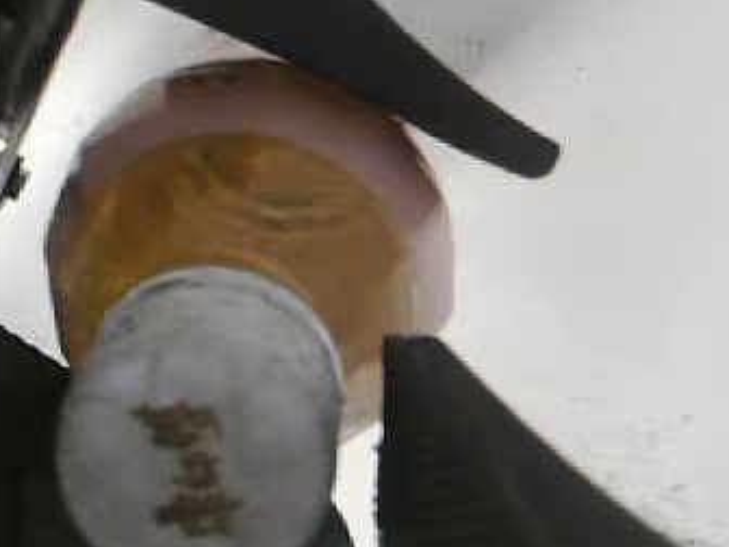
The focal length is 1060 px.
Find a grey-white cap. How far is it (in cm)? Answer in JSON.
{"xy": [205, 393], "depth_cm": 10.6}
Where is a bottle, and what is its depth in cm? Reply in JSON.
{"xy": [248, 229], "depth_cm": 14.1}
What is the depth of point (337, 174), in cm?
14.7
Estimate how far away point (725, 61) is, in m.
0.31
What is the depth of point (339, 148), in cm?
14.9
